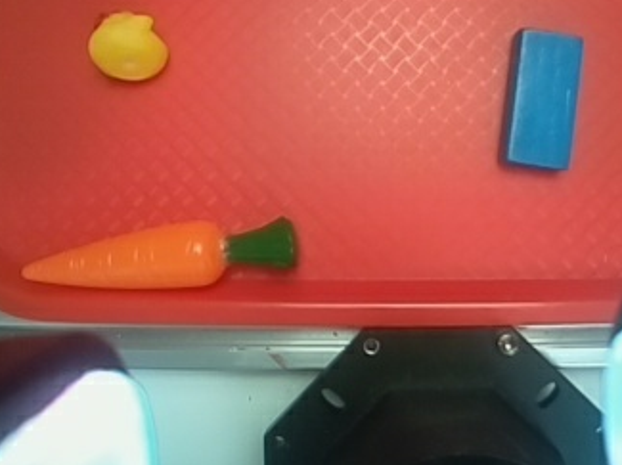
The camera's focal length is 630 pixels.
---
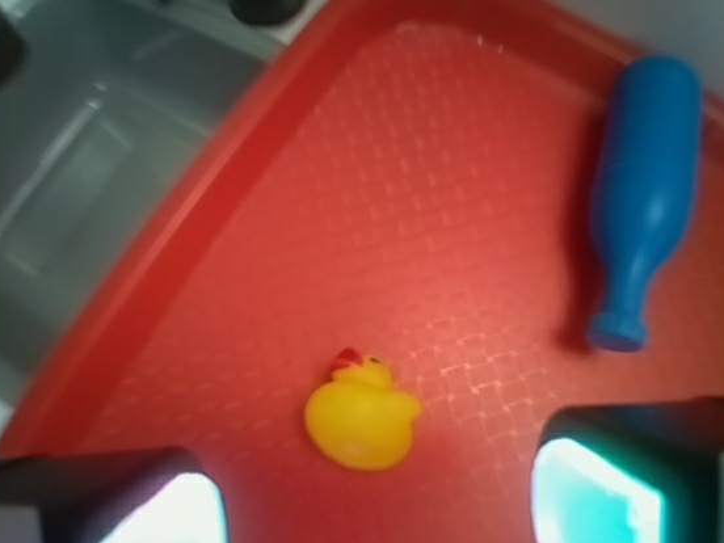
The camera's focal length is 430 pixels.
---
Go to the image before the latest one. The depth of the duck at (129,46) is 275mm.
